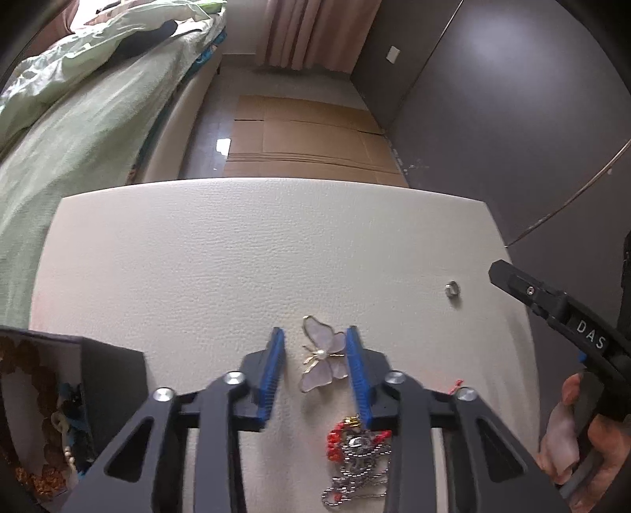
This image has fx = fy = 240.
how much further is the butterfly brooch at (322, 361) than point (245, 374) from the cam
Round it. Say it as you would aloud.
Five centimetres.
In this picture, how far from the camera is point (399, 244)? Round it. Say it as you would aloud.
Seventeen centimetres.
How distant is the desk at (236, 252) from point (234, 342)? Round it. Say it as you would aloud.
Five centimetres.
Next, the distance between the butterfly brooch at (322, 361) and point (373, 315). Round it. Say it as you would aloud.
Four centimetres.
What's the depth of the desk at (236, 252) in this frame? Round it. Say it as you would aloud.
Fourteen centimetres.
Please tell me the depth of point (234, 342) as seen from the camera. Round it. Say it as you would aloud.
Twelve centimetres.
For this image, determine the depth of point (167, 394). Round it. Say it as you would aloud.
Six centimetres.
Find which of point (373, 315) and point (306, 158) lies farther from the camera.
Point (306, 158).
